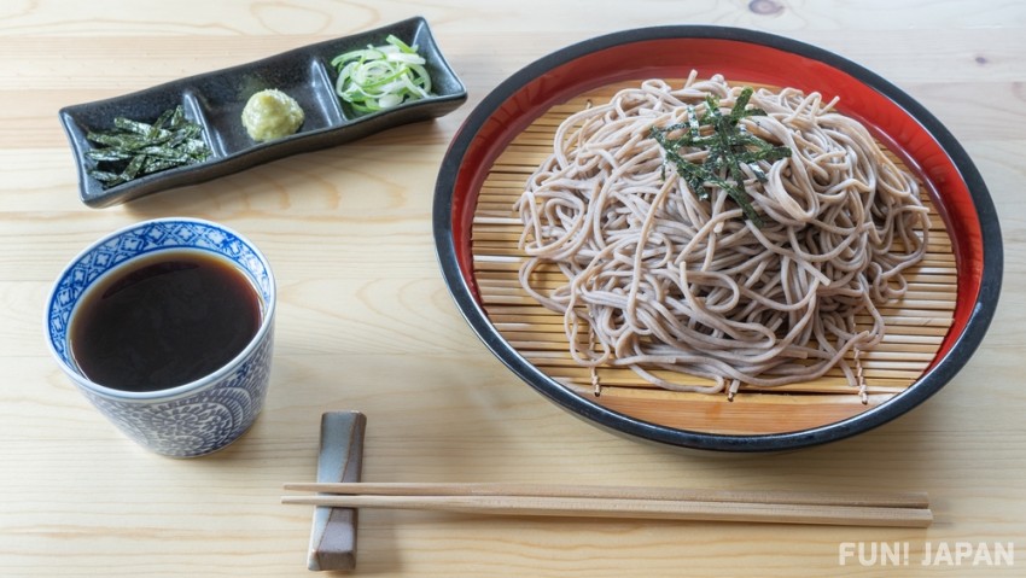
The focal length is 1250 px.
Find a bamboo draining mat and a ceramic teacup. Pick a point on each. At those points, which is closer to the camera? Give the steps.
Bamboo draining mat: pixel (678, 407), depth: about 43.0 cm
Ceramic teacup: pixel (191, 400), depth: about 38.9 cm
Depths: 38.9 < 43.0
Closer: ceramic teacup
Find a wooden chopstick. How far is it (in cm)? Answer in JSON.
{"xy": [629, 502], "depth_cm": 41.1}
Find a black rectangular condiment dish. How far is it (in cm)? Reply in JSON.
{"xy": [233, 93], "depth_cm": 54.8}
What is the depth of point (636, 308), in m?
0.461
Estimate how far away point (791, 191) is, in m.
0.460
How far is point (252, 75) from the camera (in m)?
0.551
